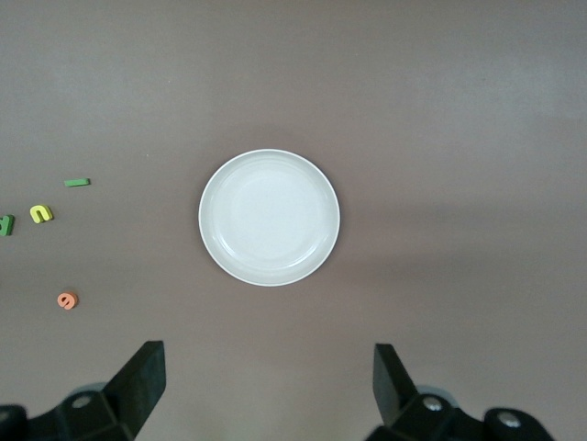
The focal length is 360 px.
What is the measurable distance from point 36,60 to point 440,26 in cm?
54.1

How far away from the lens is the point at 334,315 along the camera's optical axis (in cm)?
55.8

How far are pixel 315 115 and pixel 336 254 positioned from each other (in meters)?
0.204

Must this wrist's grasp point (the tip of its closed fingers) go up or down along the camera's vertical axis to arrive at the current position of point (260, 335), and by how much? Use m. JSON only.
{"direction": "down", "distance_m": 0.121}

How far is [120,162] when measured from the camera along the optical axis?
50.0 centimetres

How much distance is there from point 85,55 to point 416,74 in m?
0.446

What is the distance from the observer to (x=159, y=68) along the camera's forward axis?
474mm

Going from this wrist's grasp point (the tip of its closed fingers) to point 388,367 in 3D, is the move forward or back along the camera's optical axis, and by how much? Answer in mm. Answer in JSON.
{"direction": "back", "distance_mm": 38}

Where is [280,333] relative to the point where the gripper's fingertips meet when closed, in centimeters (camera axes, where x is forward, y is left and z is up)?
(40.1, 1.4, -11.8)

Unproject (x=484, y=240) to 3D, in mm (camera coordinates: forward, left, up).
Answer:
(536, -287, -28)

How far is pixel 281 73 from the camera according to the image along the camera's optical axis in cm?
47.9

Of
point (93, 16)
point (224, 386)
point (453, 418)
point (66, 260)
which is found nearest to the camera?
point (453, 418)

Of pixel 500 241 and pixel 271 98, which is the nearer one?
pixel 271 98

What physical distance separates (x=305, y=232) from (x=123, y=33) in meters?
0.364

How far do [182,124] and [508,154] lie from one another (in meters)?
0.466

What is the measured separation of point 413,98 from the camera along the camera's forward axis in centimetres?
48.9

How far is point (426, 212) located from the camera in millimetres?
525

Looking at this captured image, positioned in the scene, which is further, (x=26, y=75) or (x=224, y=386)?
(x=224, y=386)

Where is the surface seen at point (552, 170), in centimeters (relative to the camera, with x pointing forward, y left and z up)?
(51.5, -37.6, 7.5)

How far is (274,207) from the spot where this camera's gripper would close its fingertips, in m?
0.363

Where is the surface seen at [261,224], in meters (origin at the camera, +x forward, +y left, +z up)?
(0.522, 0.050, -0.004)

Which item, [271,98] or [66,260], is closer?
[271,98]

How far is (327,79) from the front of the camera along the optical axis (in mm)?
482

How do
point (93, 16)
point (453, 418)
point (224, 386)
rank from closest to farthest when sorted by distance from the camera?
point (453, 418) < point (93, 16) < point (224, 386)

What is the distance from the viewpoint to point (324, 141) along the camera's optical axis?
50.0 centimetres

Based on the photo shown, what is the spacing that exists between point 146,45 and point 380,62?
314 mm

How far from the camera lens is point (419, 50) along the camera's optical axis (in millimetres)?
476
